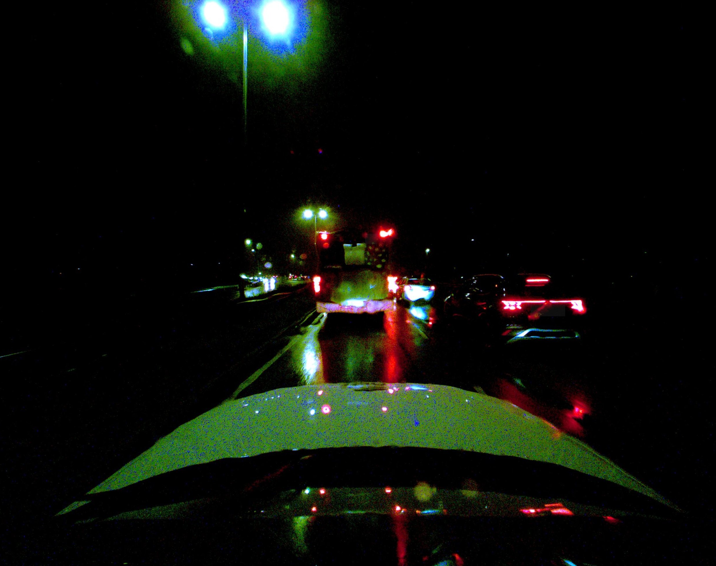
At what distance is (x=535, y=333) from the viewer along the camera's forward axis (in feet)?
16.3

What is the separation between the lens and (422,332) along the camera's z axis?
7577 mm

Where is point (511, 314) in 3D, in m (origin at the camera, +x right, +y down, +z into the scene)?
(2.81, 0.57, 5.13)

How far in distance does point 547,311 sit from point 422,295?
10.3 m

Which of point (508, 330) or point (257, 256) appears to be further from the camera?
point (257, 256)

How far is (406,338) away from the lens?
22.9 feet

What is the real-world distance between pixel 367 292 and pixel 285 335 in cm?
283

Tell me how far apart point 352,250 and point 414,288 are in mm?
7412

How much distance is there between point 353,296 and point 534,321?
5047 mm

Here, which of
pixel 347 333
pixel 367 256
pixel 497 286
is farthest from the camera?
pixel 367 256

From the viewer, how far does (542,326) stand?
504 centimetres

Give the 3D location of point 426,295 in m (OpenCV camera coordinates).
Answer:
(3.70, 0.69, 15.31)

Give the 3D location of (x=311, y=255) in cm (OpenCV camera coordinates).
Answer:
(-145, -83, 881)

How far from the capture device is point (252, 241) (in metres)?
69.0

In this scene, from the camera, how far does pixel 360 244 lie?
886cm

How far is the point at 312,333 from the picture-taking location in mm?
7710

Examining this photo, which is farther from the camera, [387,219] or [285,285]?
[387,219]

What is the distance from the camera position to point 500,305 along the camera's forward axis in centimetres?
531

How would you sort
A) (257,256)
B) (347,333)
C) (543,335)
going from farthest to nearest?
(257,256), (347,333), (543,335)

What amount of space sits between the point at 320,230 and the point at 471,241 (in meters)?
37.7

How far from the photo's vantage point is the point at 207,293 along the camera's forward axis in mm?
30259

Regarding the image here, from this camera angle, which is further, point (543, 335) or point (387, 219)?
point (387, 219)

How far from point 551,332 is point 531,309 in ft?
1.62
